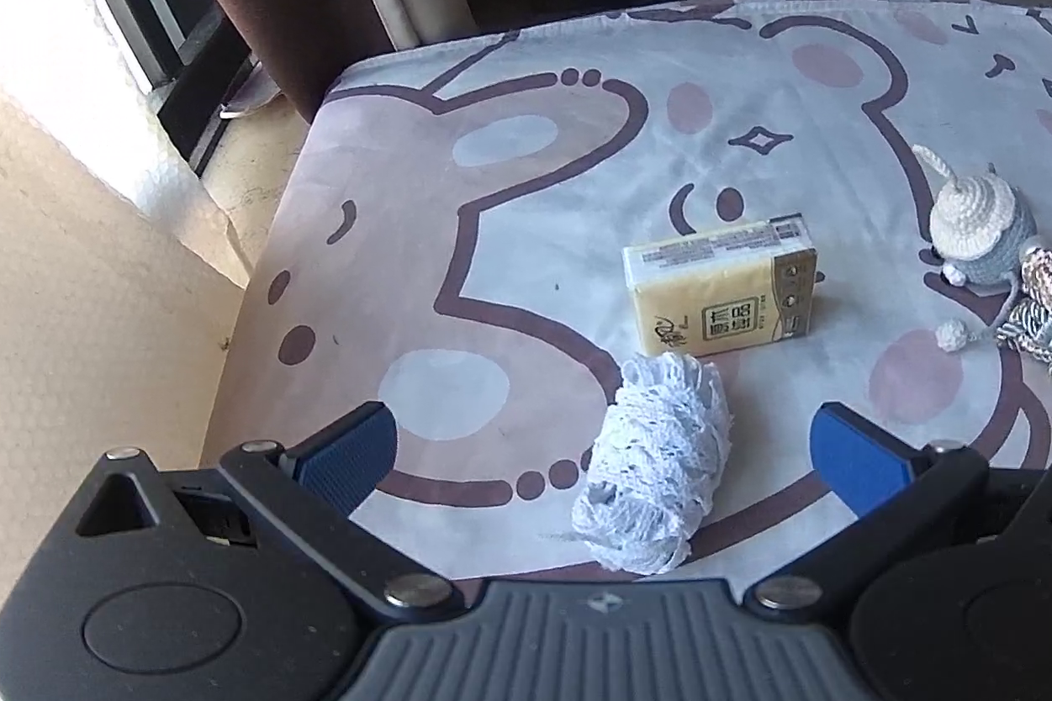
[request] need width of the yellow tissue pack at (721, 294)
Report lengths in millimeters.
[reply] 72 mm
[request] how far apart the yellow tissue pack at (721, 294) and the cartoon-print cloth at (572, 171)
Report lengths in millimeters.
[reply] Somewhere around 145 mm.
